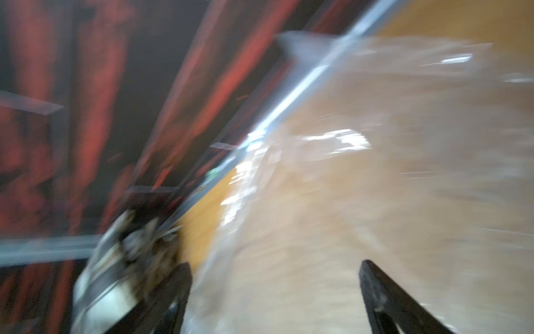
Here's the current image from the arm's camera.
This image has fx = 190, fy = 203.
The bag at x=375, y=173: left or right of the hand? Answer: right
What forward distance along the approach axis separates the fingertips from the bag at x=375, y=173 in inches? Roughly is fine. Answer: 4 in
